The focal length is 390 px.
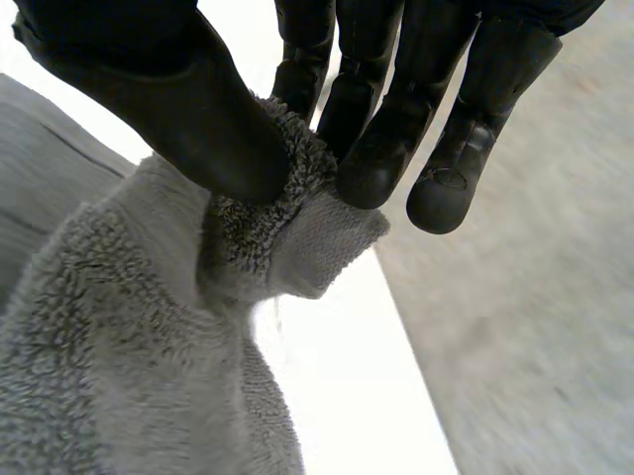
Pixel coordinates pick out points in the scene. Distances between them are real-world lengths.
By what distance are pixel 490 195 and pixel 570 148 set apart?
12.7 cm

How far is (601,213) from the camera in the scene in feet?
1.75

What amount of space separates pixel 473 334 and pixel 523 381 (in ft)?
0.29

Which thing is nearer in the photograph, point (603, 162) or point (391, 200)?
point (603, 162)

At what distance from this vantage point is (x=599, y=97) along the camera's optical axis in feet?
1.89

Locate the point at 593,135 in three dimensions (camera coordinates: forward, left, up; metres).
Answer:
(0.565, -0.410, 0.145)

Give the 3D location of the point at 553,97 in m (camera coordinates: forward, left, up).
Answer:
(0.611, -0.379, 0.216)

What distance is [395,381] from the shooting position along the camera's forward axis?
0.51m

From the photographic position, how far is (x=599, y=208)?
1.762 feet

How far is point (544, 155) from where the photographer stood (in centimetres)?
59.4

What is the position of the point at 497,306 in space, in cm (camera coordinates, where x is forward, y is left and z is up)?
(57.2, -27.1, -10.6)

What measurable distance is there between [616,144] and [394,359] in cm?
43.6

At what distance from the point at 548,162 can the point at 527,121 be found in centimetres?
8.1

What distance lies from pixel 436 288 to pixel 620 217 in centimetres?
26.5

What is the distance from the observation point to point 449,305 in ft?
2.00

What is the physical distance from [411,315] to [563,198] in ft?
0.93

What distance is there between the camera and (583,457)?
0.47m

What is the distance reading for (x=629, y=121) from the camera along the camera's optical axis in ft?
1.79

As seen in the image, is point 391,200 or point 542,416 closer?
point 542,416

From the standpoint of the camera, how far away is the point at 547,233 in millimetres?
564
